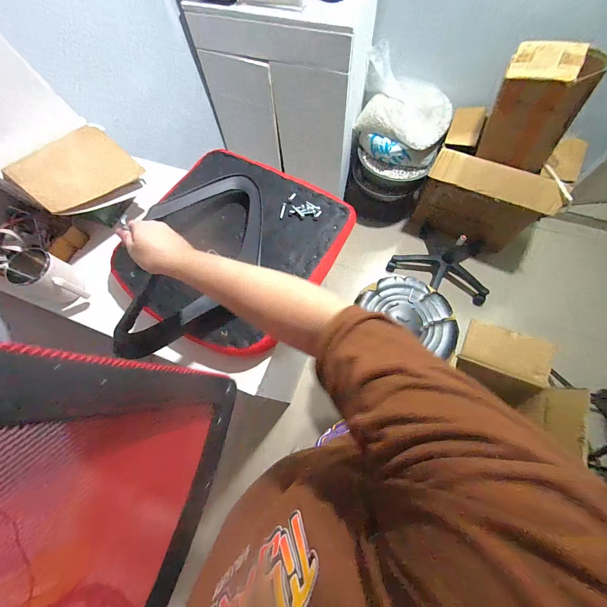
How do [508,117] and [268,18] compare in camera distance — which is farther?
[508,117]

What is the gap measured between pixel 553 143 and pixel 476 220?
1.184ft

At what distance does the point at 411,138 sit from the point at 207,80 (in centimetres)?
86.7

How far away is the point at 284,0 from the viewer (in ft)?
2.786

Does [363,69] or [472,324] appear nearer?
[472,324]

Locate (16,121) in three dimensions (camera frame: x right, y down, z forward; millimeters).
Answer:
(-667, -423, 627)

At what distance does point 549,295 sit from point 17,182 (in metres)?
1.896

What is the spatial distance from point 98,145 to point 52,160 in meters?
0.102

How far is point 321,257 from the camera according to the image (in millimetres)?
603

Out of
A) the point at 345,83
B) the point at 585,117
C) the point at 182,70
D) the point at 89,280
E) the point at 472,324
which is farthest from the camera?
the point at 585,117

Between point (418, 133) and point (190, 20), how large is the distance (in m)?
0.937

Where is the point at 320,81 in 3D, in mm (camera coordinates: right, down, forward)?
(64, -809, 985)

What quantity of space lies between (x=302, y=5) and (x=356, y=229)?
0.883 m

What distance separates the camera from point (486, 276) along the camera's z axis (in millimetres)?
1454

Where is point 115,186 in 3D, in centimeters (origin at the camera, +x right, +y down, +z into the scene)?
(-43.4, -27.1, 62.2)

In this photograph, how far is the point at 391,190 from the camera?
1337 mm

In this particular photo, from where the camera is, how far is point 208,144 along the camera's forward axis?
1265mm

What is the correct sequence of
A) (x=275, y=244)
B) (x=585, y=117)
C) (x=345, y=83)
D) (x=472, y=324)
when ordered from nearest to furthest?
1. (x=275, y=244)
2. (x=472, y=324)
3. (x=345, y=83)
4. (x=585, y=117)

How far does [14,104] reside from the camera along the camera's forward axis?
2.026 feet

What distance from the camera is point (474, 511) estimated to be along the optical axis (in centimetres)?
13.3

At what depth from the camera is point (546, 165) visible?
3.482 ft

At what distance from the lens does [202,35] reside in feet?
3.193

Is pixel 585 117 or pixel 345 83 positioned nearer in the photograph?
pixel 345 83
